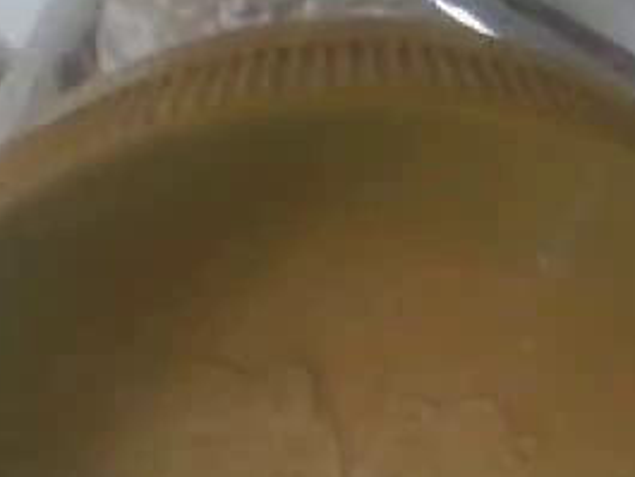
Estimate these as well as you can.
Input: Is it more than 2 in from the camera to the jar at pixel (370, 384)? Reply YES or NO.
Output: YES.
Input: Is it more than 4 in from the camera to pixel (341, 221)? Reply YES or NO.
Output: NO.
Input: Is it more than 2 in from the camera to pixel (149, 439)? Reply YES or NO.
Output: YES.
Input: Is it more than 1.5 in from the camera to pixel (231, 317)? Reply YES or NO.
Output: YES.
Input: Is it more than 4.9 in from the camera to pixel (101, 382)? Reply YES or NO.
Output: NO.
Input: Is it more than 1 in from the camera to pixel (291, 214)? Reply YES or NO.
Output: YES.
